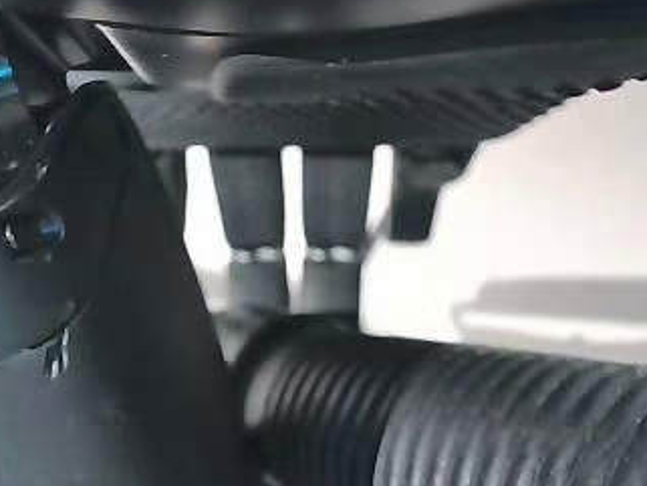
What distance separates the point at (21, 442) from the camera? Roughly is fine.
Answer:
Approximately 6 centimeters
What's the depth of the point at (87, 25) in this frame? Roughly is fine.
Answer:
Approximately 6 centimeters
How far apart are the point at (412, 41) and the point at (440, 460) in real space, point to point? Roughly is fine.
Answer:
Approximately 5 centimeters
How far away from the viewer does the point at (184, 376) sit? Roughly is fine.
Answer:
Approximately 7 centimeters
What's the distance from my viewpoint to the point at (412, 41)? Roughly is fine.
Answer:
Approximately 7 centimeters
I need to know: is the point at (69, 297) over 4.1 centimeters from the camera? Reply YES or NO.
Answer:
YES
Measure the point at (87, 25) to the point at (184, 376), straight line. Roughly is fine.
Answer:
Approximately 4 centimeters
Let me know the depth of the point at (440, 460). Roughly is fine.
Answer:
Approximately 7 centimeters
